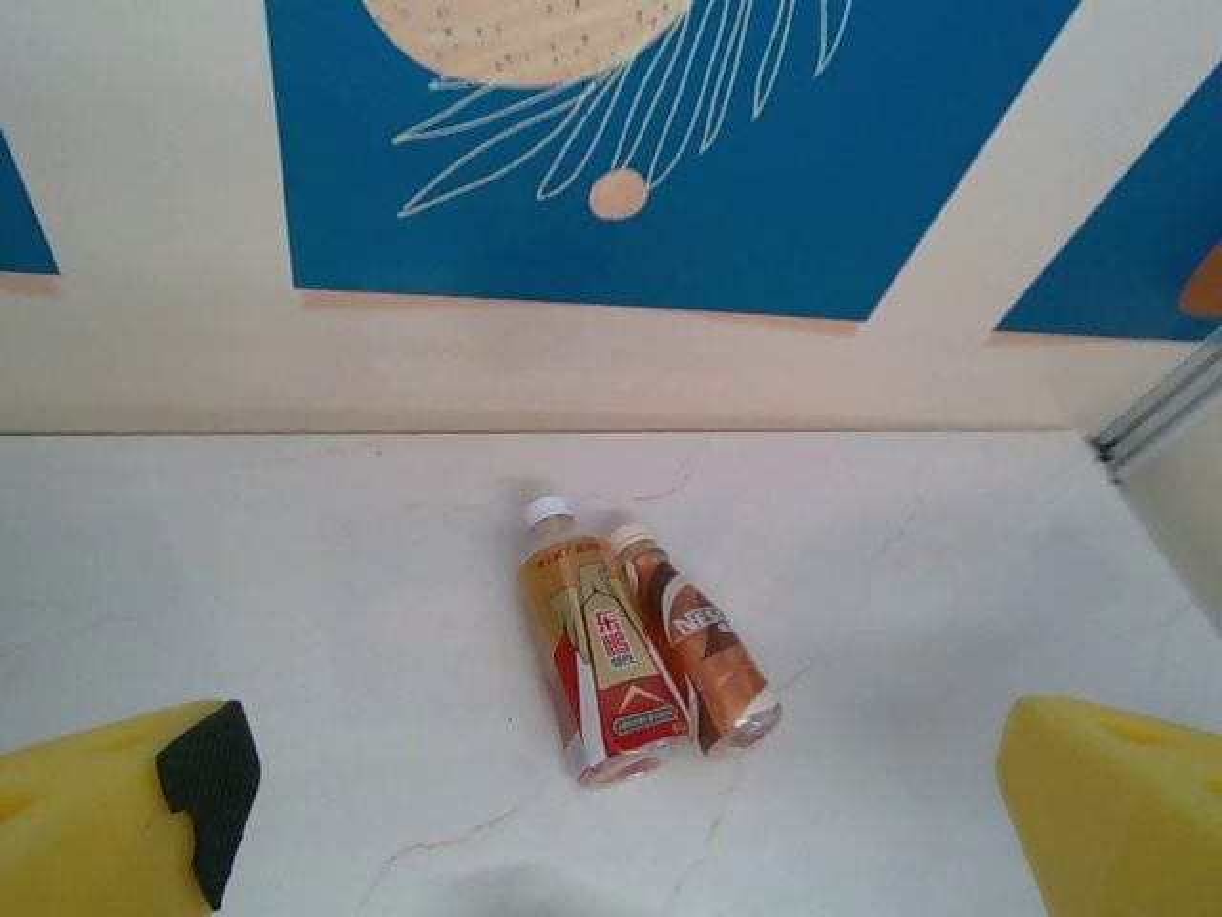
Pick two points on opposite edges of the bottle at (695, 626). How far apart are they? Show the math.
Actual span ~ 14.0 cm
Edges: (660, 546), (748, 743)
Apparent span = sqrt((748 - 660)**2 + (743 - 546)**2) = 216 px
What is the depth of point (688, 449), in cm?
63.0
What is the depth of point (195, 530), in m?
0.48
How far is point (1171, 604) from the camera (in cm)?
65.8
